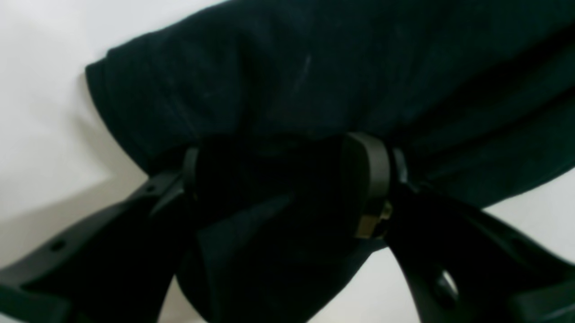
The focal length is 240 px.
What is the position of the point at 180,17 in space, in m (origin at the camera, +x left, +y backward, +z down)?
(0.047, -0.102, -0.062)

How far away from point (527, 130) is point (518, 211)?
59mm

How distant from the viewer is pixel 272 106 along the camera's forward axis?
0.10m

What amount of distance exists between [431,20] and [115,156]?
16.5cm

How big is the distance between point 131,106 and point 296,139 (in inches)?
2.70

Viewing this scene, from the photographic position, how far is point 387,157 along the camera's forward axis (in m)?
0.08

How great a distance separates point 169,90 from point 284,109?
4.6 cm

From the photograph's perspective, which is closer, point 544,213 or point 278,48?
point 278,48

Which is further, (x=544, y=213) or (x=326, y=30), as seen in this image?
(x=544, y=213)

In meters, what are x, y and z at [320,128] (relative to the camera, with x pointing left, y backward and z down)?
(-0.012, -0.107, -0.016)

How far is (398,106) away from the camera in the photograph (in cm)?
11.0

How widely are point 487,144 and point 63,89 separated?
203 millimetres

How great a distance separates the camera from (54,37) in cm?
10.8

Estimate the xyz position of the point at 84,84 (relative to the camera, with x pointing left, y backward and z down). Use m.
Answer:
(0.098, -0.114, -0.038)

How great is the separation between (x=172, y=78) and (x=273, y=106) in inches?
1.62

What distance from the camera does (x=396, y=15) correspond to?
0.10m

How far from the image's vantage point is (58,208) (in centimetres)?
13.2

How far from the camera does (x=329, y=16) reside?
0.325ft

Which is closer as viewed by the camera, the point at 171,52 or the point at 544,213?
the point at 171,52

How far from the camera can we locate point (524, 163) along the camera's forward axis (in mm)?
117

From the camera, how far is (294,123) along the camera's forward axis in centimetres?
10.4
